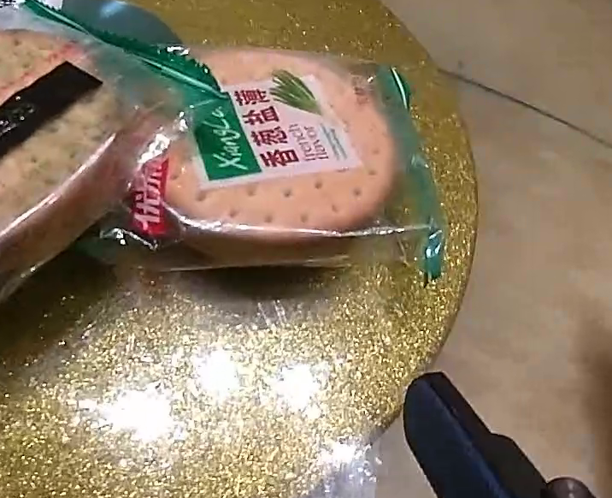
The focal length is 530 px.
Looking at this photo, what's the depth of the point at 195,396 in centimeters? Answer in a sentence.
It's roughly 12.4 cm from the lens.
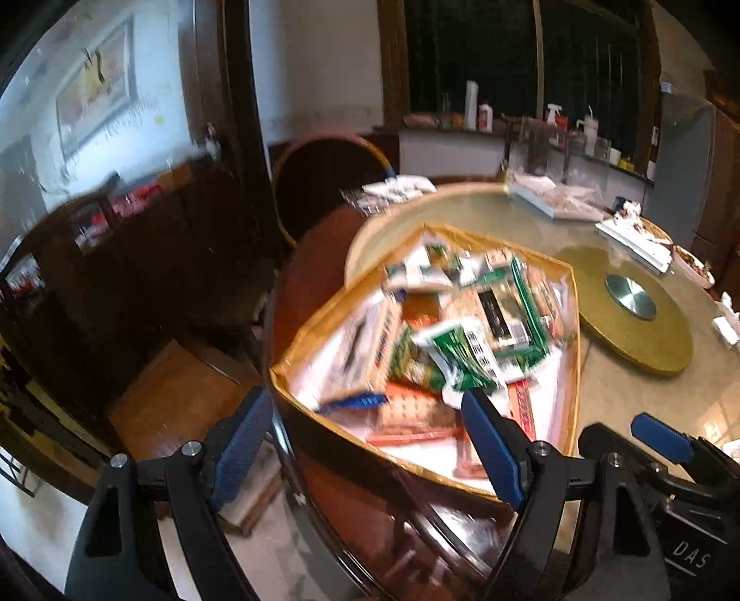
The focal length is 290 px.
Looking at this photo, what's the depth of the point at 513,95 in centimeters? Answer in a sentence.
It's roughly 110.9 cm from the lens.
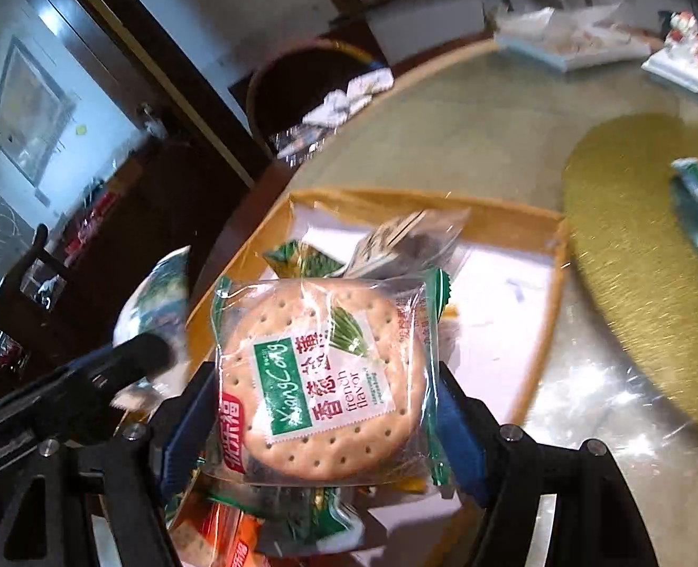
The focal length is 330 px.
Looking at this photo, what's the depth of the point at 353,114 in centimeters? Answer in a sentence.
It's roughly 51.3 cm from the lens.
